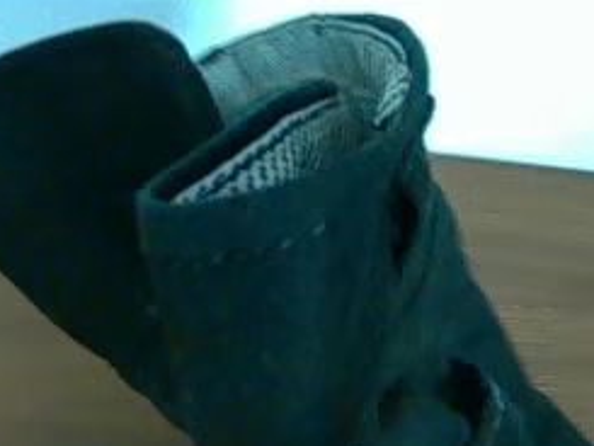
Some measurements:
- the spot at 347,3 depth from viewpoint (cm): 32.2
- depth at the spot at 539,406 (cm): 35.9
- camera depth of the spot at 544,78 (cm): 37.2
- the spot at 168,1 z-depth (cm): 31.8
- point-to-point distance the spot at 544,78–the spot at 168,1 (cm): 17.8
